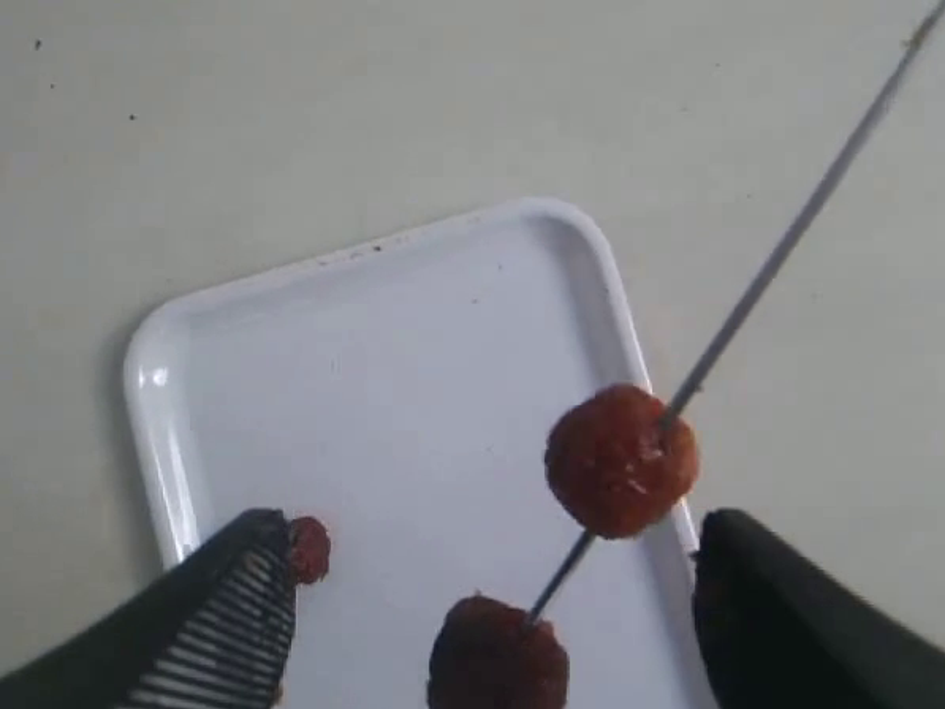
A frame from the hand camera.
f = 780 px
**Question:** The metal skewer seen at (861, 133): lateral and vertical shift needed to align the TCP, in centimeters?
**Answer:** right: 14 centimeters; up: 5 centimeters

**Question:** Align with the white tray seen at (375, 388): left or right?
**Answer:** left

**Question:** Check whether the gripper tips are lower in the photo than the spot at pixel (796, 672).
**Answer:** no

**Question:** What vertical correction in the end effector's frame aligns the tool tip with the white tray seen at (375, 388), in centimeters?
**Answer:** down: 5 centimeters

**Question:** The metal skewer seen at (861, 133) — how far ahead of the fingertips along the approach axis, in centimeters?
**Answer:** about 20 centimeters

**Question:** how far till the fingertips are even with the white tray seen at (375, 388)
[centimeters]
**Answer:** about 18 centimeters

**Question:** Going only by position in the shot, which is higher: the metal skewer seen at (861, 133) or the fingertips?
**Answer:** the metal skewer seen at (861, 133)

